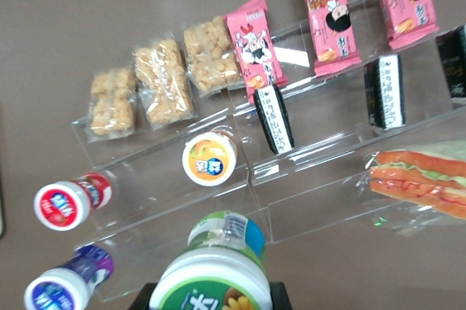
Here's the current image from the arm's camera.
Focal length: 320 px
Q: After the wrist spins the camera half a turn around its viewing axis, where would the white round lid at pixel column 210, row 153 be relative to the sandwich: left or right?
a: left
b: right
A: b
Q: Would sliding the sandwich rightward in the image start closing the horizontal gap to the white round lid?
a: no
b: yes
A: a
